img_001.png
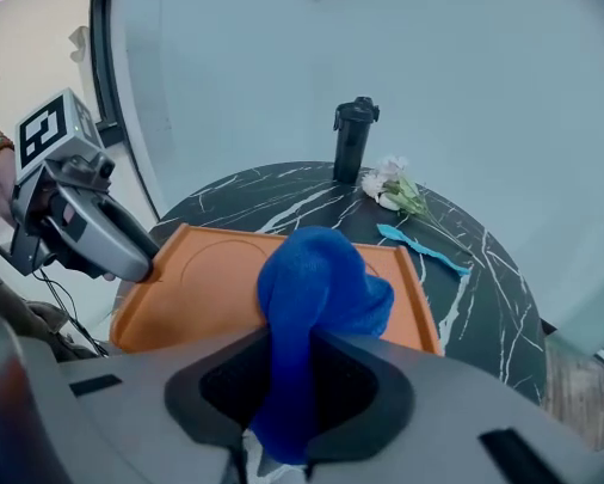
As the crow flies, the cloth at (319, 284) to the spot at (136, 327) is 0.147 meters.
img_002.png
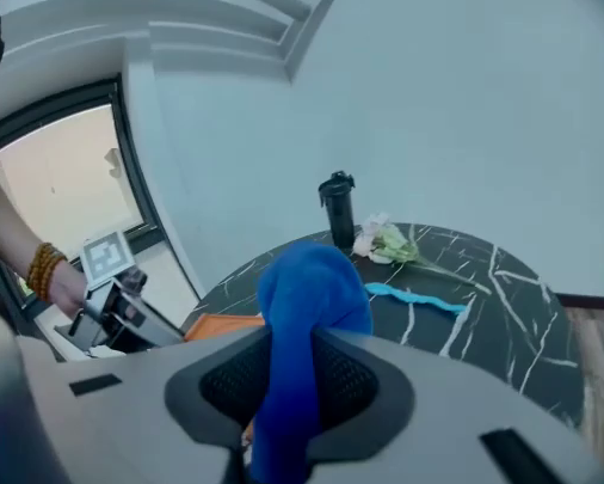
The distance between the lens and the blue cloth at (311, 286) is 0.110 meters.
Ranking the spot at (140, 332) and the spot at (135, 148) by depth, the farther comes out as the spot at (135, 148).
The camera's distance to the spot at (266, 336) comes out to 0.095 meters.
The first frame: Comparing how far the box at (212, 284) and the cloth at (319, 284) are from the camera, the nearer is the cloth.
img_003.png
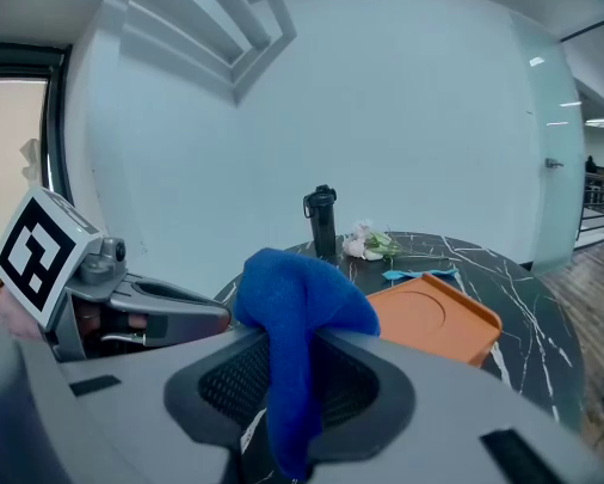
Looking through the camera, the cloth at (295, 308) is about 0.104 meters away.
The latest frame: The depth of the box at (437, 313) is 0.187 meters.
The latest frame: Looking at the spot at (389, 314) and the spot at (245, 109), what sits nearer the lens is the spot at (389, 314).
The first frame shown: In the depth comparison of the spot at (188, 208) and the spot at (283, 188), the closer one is the spot at (188, 208).
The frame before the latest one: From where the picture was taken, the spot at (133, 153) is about 0.634 meters away.
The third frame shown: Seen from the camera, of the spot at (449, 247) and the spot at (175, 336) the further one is the spot at (449, 247).
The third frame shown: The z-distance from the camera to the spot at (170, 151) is 0.585 meters.
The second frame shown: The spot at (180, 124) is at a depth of 0.611 meters.
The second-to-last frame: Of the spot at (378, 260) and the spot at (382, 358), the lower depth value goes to the spot at (382, 358).
